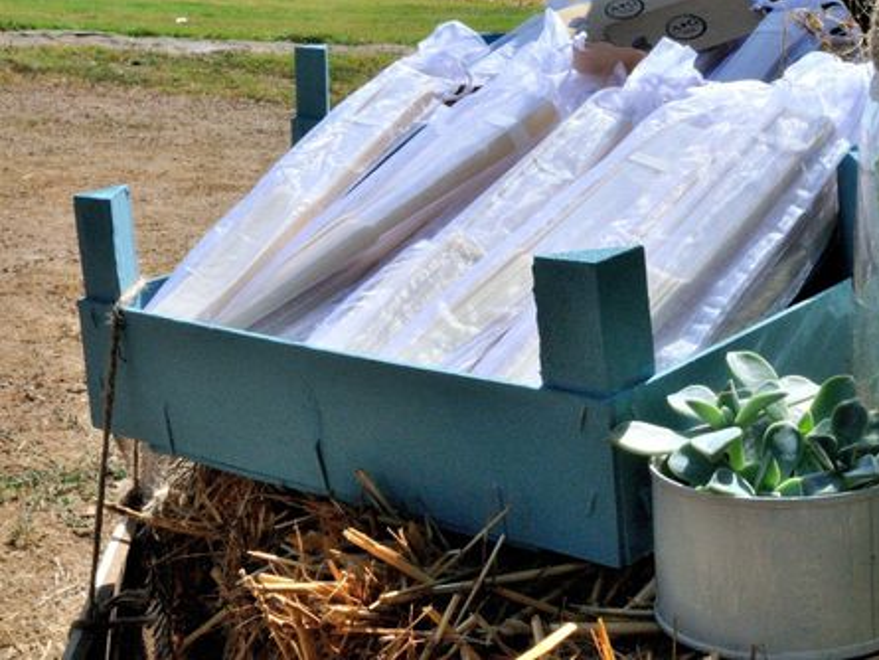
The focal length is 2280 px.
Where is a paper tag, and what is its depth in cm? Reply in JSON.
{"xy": [690, 22], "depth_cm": 136.6}
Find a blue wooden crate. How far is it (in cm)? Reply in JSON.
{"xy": [419, 406], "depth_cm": 101.5}
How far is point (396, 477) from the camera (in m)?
1.037
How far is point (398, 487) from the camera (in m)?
1.037
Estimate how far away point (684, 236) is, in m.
1.088
